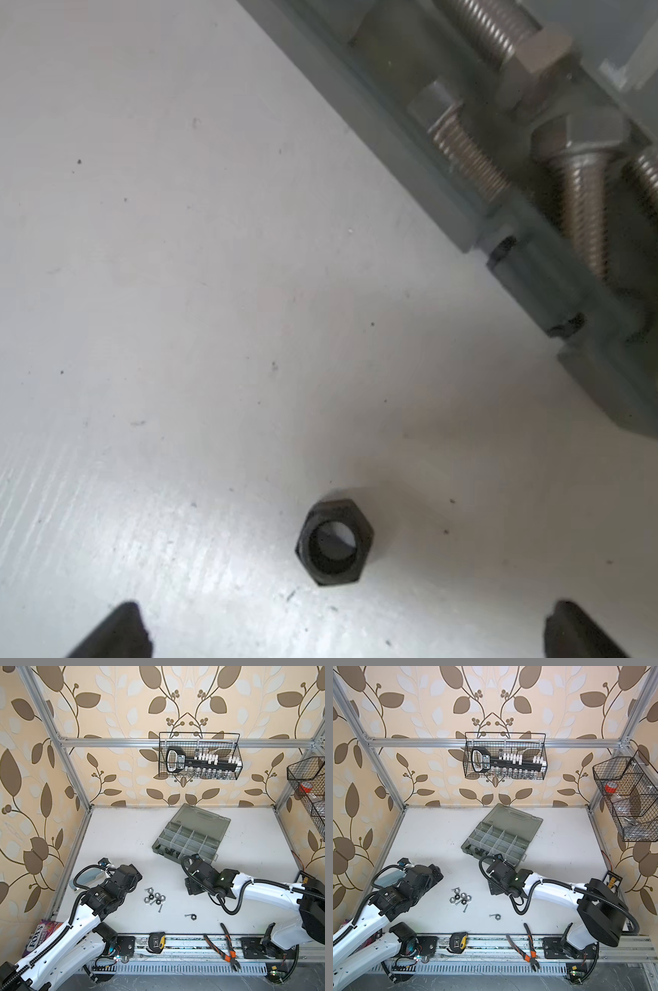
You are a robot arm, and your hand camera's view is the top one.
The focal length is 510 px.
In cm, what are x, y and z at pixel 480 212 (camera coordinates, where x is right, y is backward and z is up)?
(3.5, -11.4, 2.4)

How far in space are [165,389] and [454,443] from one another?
0.312 feet

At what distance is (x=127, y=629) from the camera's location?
0.087 m

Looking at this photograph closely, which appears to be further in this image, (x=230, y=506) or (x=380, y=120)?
(x=230, y=506)

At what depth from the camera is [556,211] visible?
144mm

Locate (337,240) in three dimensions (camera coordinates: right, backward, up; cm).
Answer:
(0.3, -16.7, 2.7)

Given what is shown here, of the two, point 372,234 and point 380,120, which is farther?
point 372,234

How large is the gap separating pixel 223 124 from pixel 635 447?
0.536 feet

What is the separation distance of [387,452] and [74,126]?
152 mm

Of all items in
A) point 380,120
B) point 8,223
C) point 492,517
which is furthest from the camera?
point 8,223

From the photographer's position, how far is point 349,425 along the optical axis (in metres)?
0.160

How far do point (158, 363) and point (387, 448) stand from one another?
8.0 centimetres

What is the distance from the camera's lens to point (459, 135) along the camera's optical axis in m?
0.143

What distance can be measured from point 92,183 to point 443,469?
0.490 feet

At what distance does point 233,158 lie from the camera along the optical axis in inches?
6.87

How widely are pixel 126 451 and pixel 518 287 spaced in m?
0.131

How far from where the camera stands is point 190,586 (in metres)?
0.162

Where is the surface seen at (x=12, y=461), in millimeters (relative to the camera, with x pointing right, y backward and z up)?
(-106, -175, -42)

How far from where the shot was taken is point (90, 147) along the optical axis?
18.2cm

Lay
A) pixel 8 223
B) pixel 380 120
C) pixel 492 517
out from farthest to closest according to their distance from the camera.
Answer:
pixel 8 223
pixel 492 517
pixel 380 120

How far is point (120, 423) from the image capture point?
6.72 inches

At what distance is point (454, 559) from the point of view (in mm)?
152

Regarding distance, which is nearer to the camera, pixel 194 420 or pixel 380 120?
pixel 380 120
